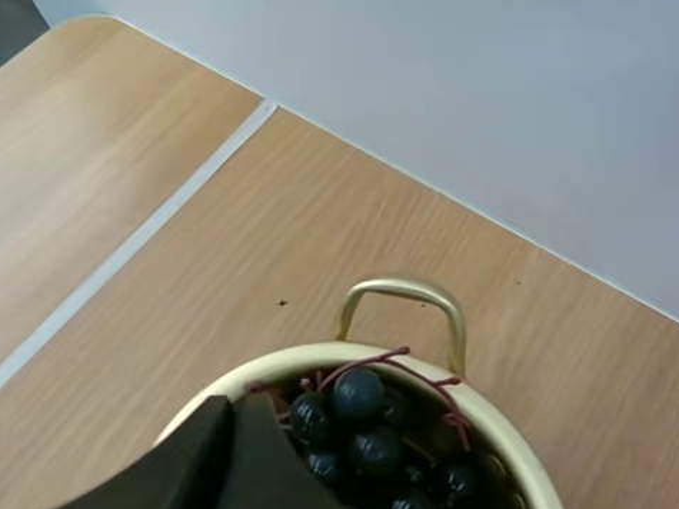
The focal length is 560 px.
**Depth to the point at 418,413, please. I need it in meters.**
The point at 418,413 is at a depth of 0.227 m.

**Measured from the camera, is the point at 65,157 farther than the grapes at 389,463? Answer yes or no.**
Yes

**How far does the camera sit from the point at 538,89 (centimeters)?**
In camera coordinates, the point at 538,89 has a depth of 24.6 cm.

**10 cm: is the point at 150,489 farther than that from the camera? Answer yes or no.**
No

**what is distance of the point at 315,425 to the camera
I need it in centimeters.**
The range from the camera to the point at 315,425 is 21.2 cm.

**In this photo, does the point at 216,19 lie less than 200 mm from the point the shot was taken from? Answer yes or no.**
No

